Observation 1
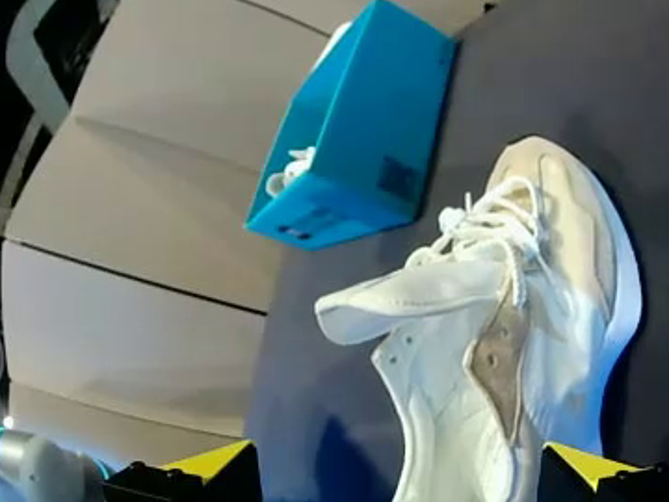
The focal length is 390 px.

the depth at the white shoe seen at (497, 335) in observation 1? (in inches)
About 6.0 inches.
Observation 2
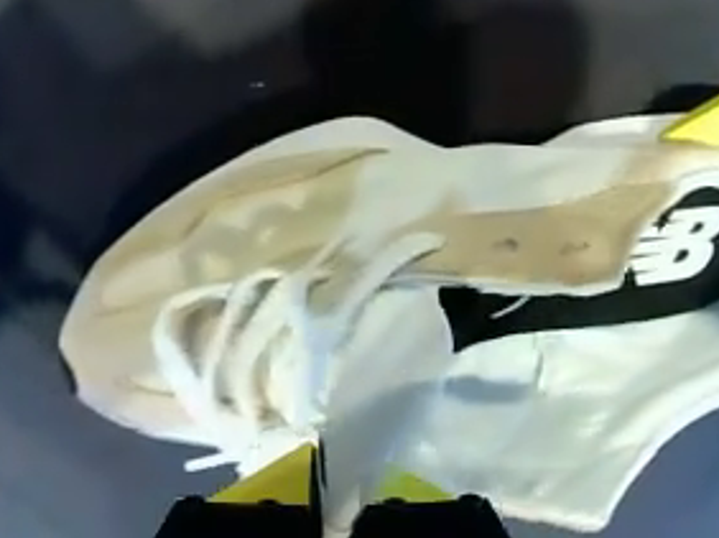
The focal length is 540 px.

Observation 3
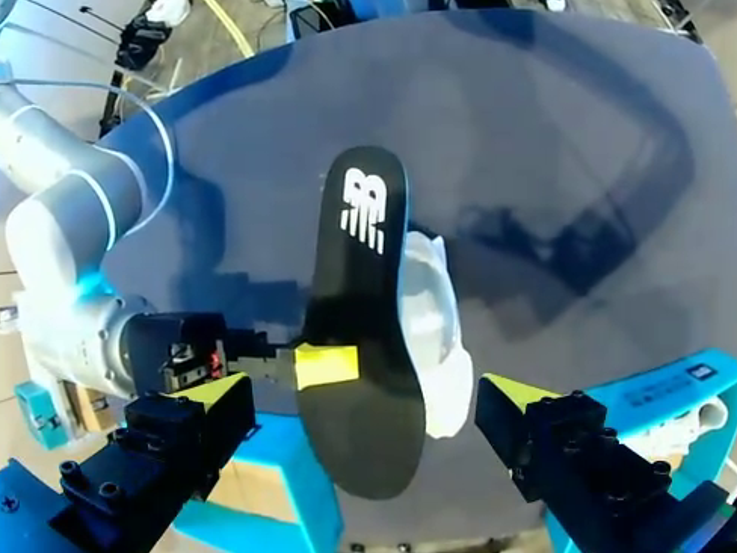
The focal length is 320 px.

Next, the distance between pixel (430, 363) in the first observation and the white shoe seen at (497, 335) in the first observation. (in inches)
Looks like 2.6 inches.
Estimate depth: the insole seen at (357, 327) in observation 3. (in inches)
The depth is 8.0 inches.
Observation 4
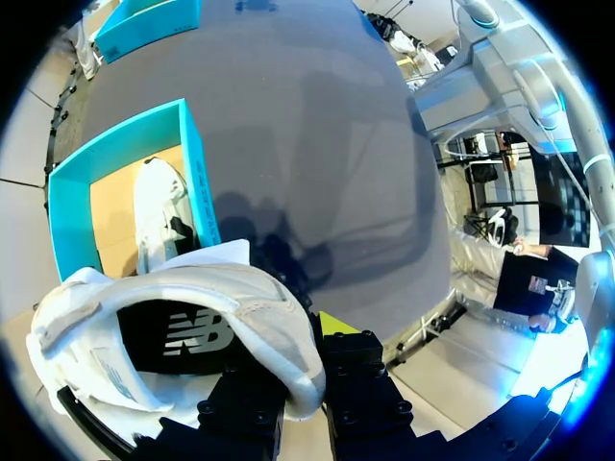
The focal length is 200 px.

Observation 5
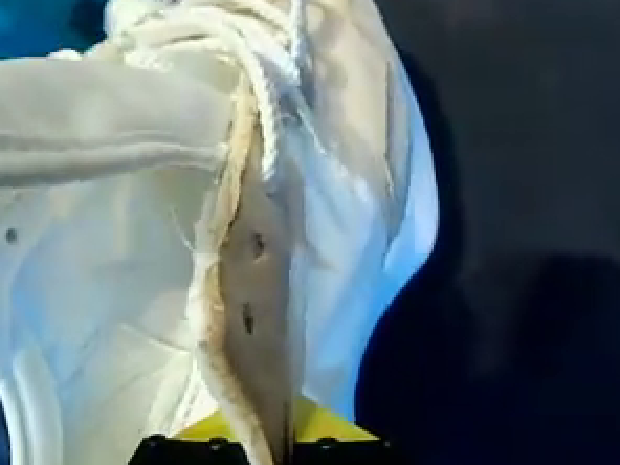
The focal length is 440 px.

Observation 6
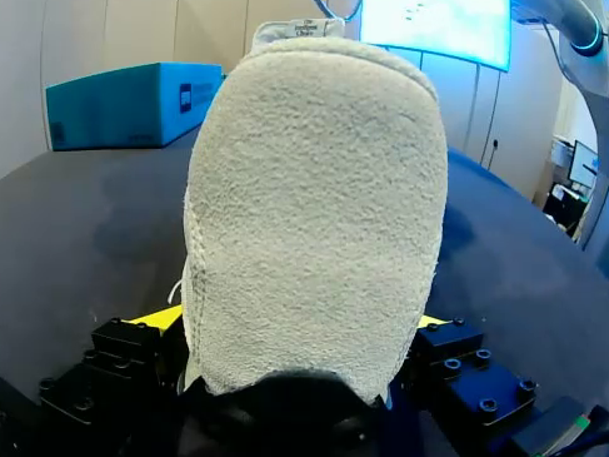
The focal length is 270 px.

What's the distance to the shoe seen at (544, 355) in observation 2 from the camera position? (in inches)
7.3 inches from the camera.
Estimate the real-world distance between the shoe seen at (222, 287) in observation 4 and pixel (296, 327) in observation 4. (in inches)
It comes to 1.3 inches.
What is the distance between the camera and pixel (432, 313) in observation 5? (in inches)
Close to 7.8 inches.
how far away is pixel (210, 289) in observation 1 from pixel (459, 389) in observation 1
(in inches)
Estimated: 61.1 inches.
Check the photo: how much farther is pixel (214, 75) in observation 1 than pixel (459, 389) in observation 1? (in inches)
60.1 inches.
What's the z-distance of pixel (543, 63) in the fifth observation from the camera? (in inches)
I'd say 7.6 inches.
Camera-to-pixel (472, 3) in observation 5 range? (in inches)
The camera is 8.5 inches from pixel (472, 3) in observation 5.
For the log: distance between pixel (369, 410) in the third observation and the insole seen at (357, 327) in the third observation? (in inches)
approx 2.3 inches
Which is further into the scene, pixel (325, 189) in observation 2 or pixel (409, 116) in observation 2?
Pixel (409, 116) in observation 2 lies farther out.
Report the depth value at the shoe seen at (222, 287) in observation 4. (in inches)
Looks like 3.0 inches.
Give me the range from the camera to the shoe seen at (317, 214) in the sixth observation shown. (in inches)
Close to 1.9 inches.
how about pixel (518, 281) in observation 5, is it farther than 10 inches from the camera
No.
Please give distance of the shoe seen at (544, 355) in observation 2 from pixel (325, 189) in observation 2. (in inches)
About 3.9 inches, straight-line.
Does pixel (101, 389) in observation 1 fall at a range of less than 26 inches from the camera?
No.
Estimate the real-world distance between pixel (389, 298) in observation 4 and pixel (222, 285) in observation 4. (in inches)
They're about 19.6 inches apart.
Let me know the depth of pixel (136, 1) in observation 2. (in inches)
It's roughly 7.2 inches from the lens.
